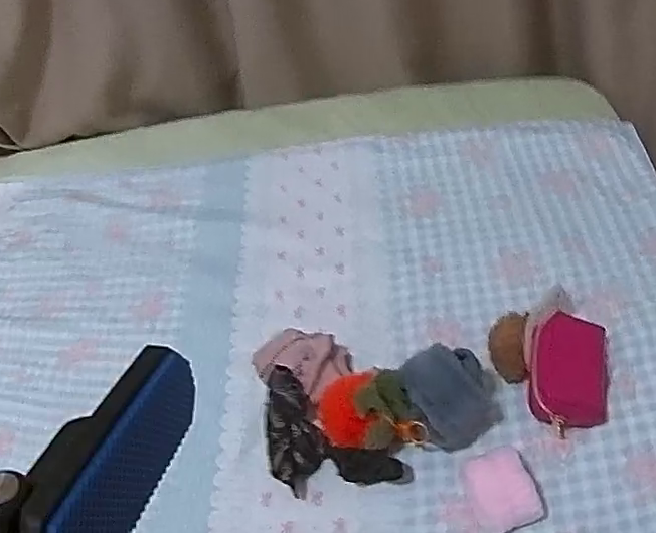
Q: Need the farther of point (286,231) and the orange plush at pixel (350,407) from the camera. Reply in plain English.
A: Out of point (286,231) and the orange plush at pixel (350,407), the one further from the camera is point (286,231).
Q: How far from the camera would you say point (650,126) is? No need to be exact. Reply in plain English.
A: The depth of point (650,126) is 93 cm.
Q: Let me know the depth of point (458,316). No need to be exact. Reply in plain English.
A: Measured from the camera, point (458,316) is 63 cm away.
